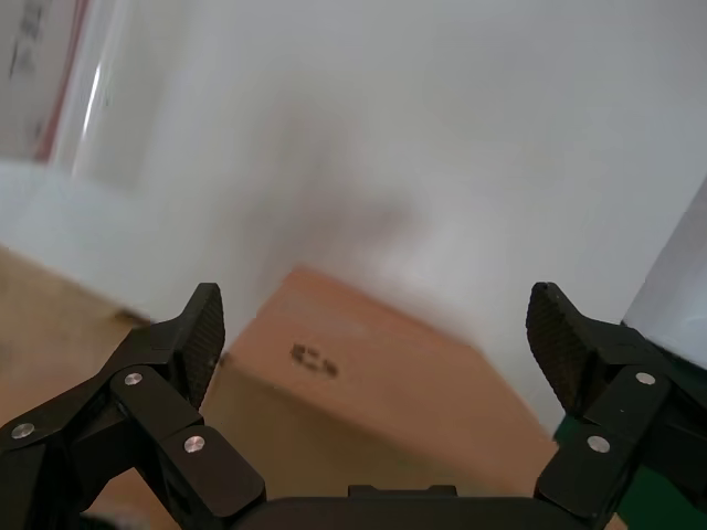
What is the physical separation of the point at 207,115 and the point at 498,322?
284mm

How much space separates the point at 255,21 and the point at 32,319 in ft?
0.909

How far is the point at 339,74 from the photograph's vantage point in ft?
1.150

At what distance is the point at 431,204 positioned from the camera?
38.1 centimetres

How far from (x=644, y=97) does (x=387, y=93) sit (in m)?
0.208

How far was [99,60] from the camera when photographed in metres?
0.326

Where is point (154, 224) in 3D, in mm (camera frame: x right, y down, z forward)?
(-149, -30, 354)

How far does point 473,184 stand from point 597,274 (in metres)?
0.135

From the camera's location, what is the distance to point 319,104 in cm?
35.3

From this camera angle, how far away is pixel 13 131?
32.6 cm

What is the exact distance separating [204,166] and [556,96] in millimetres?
273

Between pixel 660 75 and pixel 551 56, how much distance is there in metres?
0.092

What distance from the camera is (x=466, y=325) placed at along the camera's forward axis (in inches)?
15.95

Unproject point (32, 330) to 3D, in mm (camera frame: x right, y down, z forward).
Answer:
(-246, 51, 357)

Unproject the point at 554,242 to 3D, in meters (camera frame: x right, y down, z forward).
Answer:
(0.165, -0.018, 0.401)

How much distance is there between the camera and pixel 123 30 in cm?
32.5

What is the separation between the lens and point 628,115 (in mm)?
388

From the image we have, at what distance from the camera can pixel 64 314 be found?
35.8 centimetres
